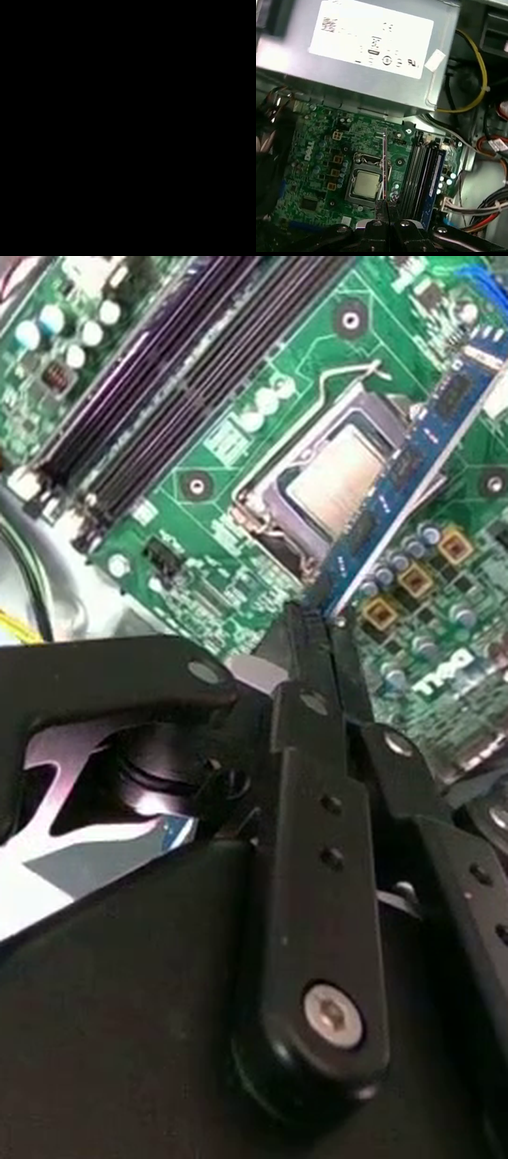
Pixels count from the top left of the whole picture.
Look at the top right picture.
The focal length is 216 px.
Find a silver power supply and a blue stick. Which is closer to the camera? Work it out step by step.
Silver power supply: at (364, 46), depth ≈ 14.8 cm
Blue stick: at (437, 173), depth ≈ 27.3 cm
Depths: 14.8 < 27.3
Answer: silver power supply
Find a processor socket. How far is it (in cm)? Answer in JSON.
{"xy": [366, 183], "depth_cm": 28.4}
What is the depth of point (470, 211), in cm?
24.9
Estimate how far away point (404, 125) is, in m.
0.294
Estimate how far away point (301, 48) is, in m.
0.146
